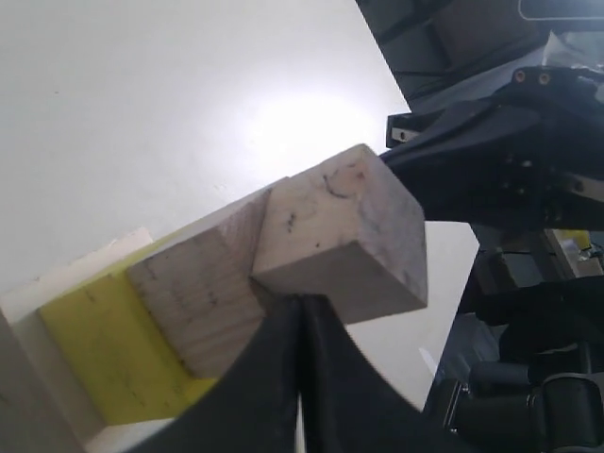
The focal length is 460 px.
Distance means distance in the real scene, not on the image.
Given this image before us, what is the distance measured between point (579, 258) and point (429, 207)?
1816mm

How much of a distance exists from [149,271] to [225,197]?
26.2 cm

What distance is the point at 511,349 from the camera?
4.905 ft

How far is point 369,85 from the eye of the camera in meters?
0.759

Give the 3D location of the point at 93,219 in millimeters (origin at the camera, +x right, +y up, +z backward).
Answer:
(-139, -10, -315)

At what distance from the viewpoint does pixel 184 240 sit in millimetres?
147

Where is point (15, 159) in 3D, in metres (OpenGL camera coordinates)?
(-0.176, 0.028, -0.290)

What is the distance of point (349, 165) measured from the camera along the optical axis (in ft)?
0.467

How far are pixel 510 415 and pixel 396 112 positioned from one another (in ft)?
1.635

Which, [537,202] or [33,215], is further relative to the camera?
[33,215]

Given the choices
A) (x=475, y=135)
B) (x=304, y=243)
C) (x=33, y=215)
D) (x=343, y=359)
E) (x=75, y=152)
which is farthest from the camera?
(x=75, y=152)

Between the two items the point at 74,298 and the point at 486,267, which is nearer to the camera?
the point at 74,298

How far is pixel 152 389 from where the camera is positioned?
17.7cm

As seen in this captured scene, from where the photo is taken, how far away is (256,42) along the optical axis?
54.3cm

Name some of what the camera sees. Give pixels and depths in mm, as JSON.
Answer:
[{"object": "top cube", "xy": [344, 234], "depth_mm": 124}]

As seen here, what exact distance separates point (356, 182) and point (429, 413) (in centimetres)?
50.4

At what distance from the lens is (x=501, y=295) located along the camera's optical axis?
1.653 m

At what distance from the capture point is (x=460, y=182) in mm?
203
